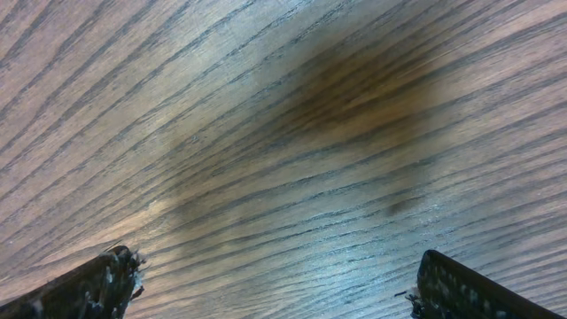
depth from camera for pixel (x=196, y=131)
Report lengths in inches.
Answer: approx. 4.5 in
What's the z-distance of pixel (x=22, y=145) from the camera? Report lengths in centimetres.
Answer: approx. 12.7 cm
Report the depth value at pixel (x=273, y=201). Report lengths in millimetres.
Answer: approx. 119 mm
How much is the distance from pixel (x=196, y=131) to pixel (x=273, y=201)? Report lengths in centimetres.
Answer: approx. 4.2 cm
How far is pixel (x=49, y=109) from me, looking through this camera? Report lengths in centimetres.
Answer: approx. 11.9 cm
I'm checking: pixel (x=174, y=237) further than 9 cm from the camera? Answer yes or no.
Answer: yes
